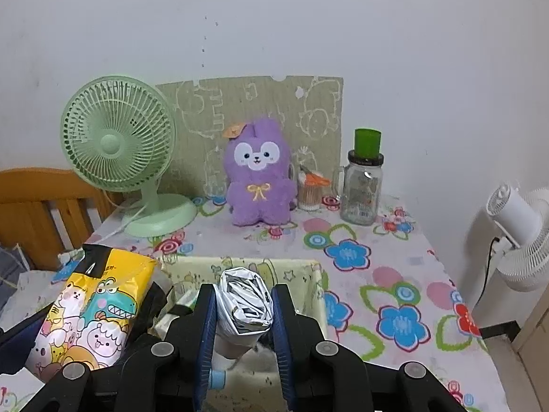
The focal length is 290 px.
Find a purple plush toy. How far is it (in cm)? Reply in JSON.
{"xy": [258, 175], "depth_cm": 55.3}
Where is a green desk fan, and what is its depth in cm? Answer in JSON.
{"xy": [120, 147], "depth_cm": 43.6}
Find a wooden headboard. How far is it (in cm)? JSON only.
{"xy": [23, 203], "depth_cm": 75.6}
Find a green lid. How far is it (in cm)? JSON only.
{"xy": [367, 143], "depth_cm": 48.3}
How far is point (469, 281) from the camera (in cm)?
75.4
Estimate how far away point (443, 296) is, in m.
0.359
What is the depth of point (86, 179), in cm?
48.7
